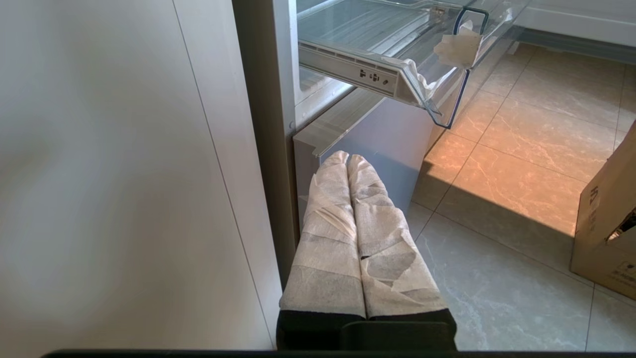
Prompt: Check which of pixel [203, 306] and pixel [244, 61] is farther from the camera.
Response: Pixel [203, 306].

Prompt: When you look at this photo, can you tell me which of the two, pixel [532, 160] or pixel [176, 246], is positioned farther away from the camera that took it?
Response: Pixel [532, 160].

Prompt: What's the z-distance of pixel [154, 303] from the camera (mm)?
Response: 397 millimeters.

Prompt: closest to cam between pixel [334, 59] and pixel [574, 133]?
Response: Pixel [334, 59].

